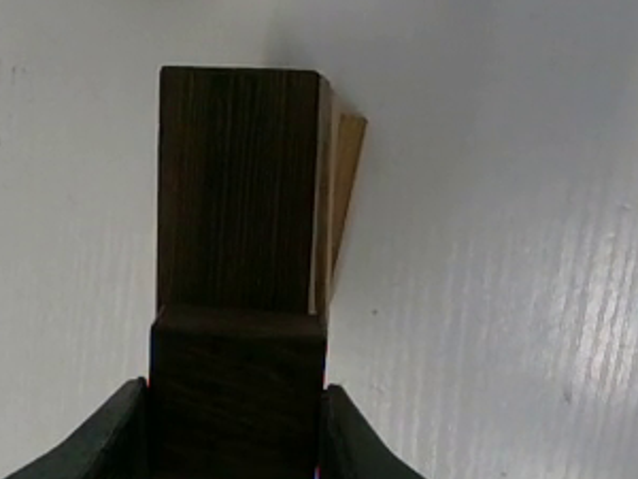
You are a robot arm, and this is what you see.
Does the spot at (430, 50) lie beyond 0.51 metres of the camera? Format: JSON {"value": false}
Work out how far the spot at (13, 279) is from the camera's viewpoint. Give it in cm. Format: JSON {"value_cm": 26.9}
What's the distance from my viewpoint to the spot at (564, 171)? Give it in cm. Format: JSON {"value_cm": 25.1}
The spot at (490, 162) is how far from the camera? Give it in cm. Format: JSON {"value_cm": 25.2}
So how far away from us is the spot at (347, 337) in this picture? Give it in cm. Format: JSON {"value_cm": 26.3}
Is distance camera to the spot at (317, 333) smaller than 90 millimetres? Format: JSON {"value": false}
